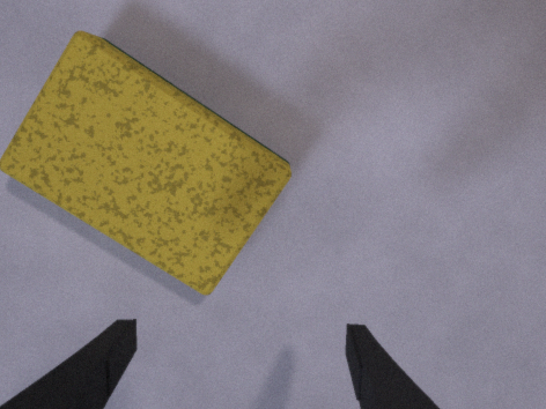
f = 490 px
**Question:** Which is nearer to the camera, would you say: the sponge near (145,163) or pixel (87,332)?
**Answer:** the sponge near (145,163)

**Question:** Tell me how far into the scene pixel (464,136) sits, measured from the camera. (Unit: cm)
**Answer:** 20.1 cm

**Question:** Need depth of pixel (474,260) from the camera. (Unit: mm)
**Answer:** 212 mm

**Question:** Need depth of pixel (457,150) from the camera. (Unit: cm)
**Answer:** 20.2 cm

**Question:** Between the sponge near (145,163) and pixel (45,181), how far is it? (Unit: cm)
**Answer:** 3.7 cm

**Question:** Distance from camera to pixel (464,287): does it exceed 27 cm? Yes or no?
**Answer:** no

